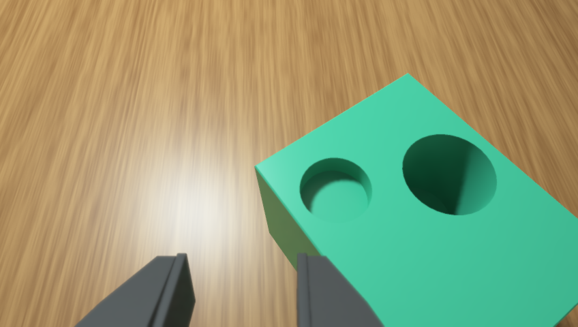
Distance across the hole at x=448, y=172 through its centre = 3 centimetres
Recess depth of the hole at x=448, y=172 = 4 centimetres
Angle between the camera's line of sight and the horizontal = 61 deg
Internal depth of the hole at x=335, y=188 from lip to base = 1 centimetre
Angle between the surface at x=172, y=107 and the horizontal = 0 deg
